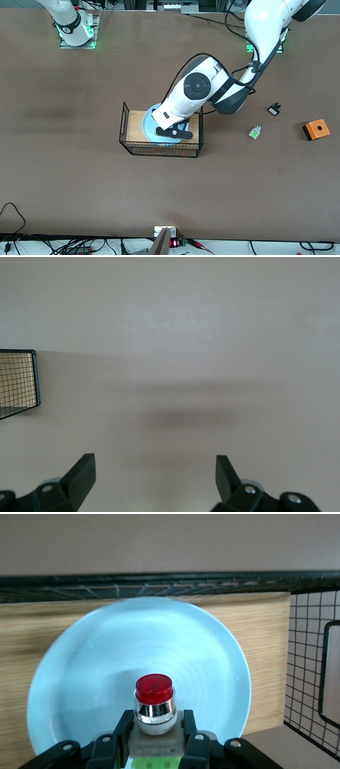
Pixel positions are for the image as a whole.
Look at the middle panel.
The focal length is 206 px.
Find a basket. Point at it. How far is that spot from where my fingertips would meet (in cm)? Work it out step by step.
Where the fingertips would meet: pixel (157, 460), depth: about 16.4 cm
Basket: pixel (18, 384), depth: about 53.7 cm
Ahead = object depth - fingertip depth = 53.7 - 16.4 = 37.3 cm
Right of the fingertips: about -39.2 cm
Down from the fingertips: about -6.1 cm
Straight-line distance = sqrt(ahead^2 + right^2 + down^2) = sqrt(37.3^2 + (-39.2)^2 + (-6.1)^2) = 54.5 cm
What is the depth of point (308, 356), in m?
0.535
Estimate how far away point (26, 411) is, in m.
0.597
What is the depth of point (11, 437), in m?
0.612
